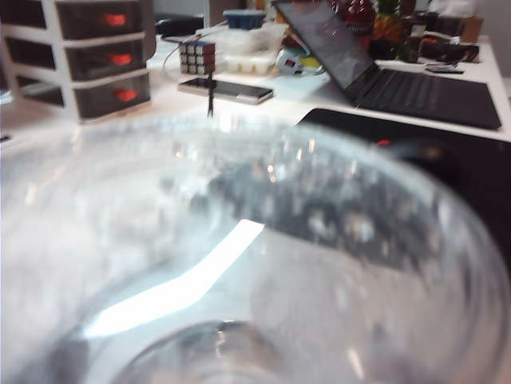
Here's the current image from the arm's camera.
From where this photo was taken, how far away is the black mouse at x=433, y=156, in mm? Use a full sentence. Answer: The camera sees the black mouse at x=433, y=156 at a depth of 378 millimetres.
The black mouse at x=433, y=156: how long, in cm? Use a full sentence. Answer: The actual length of the black mouse at x=433, y=156 is close to 7.0 centimetres.
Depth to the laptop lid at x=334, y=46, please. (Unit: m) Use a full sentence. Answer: The camera is separated from the laptop lid at x=334, y=46 by 0.694 metres.
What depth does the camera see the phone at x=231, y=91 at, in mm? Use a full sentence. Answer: The estimated depth of the phone at x=231, y=91 from the camera is 641 millimetres.
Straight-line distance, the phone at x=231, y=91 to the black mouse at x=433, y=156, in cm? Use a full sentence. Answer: In the real scene, the phone at x=231, y=91 and the black mouse at x=433, y=156 are separated by 37.8 centimetres, point to point.
